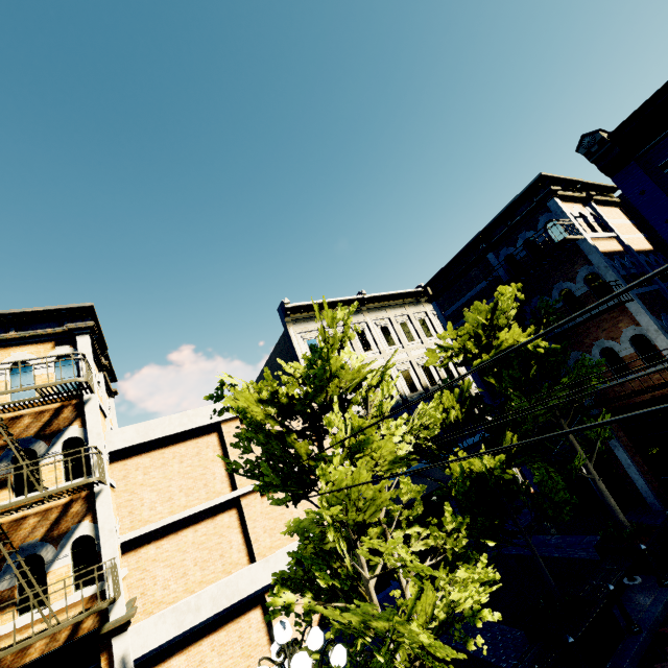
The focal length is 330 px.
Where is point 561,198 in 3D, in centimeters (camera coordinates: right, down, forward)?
(877, -522, 1290)

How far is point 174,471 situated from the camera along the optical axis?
11.8 m

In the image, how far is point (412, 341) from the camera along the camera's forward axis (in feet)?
68.0

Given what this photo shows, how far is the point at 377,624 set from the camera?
16.4 feet

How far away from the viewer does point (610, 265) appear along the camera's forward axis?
1137 centimetres

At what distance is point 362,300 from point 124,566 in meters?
15.6

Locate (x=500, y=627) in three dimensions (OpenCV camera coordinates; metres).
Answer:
(4.34, 7.66, 8.70)

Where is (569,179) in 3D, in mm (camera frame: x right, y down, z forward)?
(9453, -6225, 13414)

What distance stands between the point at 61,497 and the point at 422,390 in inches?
633

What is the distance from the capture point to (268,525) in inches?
477

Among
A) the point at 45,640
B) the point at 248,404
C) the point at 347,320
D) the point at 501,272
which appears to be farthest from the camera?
the point at 501,272

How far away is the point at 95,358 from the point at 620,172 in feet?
60.8

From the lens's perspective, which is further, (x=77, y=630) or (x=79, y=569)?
(x=79, y=569)

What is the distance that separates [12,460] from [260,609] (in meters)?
8.49

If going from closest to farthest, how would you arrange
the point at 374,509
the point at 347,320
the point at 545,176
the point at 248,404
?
the point at 374,509, the point at 248,404, the point at 347,320, the point at 545,176

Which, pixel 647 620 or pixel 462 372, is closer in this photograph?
pixel 647 620

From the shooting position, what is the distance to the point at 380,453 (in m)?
6.34

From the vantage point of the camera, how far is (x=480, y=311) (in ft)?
32.1

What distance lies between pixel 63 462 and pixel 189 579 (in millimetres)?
5338

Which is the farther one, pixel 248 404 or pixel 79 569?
pixel 79 569

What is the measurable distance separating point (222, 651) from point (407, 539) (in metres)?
8.20

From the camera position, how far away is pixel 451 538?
6957 mm

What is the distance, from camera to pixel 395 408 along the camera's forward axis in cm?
1770
